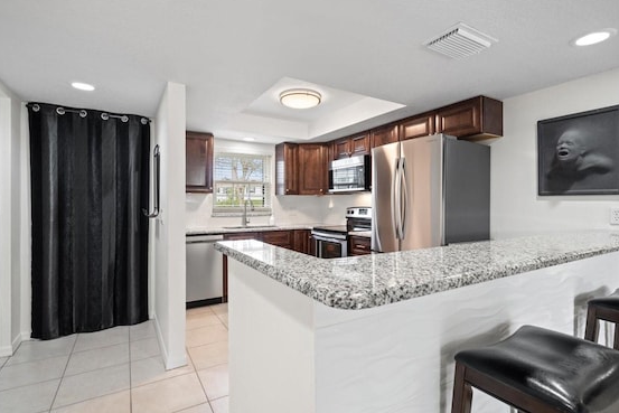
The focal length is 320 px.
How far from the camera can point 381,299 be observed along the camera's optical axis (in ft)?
2.20

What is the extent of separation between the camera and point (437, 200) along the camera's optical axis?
8.91 feet

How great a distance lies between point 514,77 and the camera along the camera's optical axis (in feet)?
7.63

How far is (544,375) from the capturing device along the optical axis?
87cm

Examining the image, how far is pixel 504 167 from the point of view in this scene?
2.87 m

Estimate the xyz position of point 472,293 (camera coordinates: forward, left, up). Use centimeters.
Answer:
(117, -59, -31)

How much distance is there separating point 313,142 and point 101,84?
2.81 m

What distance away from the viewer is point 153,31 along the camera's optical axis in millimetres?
1735

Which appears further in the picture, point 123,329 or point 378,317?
point 123,329

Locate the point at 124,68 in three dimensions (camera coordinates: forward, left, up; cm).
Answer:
(223, 127, 95)

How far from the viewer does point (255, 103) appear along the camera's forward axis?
362cm

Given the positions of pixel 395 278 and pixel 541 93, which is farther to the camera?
pixel 541 93

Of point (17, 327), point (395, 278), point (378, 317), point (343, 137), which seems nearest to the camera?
point (395, 278)

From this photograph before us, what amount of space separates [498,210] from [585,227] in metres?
0.66

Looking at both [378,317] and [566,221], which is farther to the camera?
[566,221]

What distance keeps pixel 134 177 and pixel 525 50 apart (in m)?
3.54

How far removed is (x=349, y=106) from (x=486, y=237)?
6.68 feet

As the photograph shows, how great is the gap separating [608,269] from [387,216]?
163 cm

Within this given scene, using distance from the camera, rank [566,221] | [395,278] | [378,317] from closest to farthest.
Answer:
1. [395,278]
2. [378,317]
3. [566,221]

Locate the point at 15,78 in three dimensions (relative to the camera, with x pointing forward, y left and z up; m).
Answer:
(2.44, 2.21, 0.96)

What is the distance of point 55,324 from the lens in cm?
313

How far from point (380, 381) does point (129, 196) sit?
3.28 metres

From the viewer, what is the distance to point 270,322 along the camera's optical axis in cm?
107
